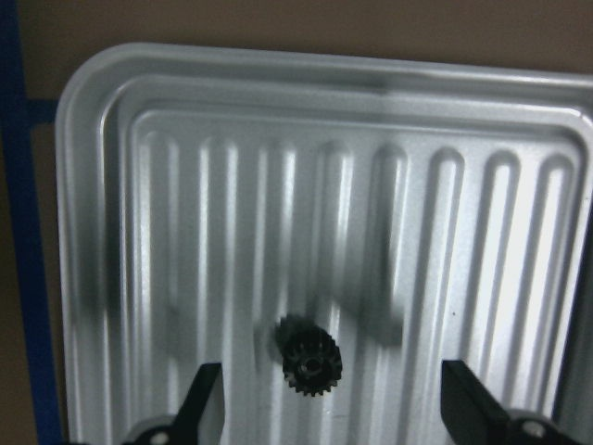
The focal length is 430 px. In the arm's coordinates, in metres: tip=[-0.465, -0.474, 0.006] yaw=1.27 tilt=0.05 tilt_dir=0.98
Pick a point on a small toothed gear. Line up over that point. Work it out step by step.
Small toothed gear: pixel (311, 363)
Spot straight below the gripper: (330, 377)
Error right in the picture ≈ -0.006 m
Error up in the picture ≈ 0.007 m
Picture right, in the arm's axes = (cos(yaw), sin(yaw)) = (cos(1.27), sin(1.27)) = (0.296, 0.955)
Picture up, in the arm's axes = (-sin(yaw), cos(yaw)) = (-0.955, 0.296)
Move = error right × picture right + error up × picture up = -0.006 × (0.296, 0.955) + 0.007 × (-0.955, 0.296) = (-0.008, -0.004) m
New position = tip + move = (-0.465, -0.474) + (-0.008, -0.004) = (-0.473, -0.478) m
Length of the move = √((-0.008)² + (-0.004)²) = 0.009 m
Lined up already (within 0.02 m)? 0.009 < 0.02, so yes
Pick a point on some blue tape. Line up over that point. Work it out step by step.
Blue tape: pixel (15, 122)
Spot straight below the gripper: (330, 377)
Error right in the picture ≈ -0.105 m
Error up in the picture ≈ 0.096 m
Picture right, in the arm's axes = (cos(yaw), sin(yaw)) = (cos(1.27), sin(1.27)) = (0.296, 0.955)
Picture up, in the arm's axes = (-sin(yaw), cos(yaw)) = (-0.955, 0.296)
Move = error right × picture right + error up × picture up = -0.105 × (0.296, 0.955) + 0.096 × (-0.955, 0.296) = (-0.123, -0.072) m
New position = tip + move = (-0.465, -0.474) + (-0.123, -0.072) = (-0.588, -0.546) m
Length of the move = √((-0.123)² + (-0.072)²) = 0.143 m
Lined up already (within 0.02 m)? 0.143 ≥ 0.02, so no
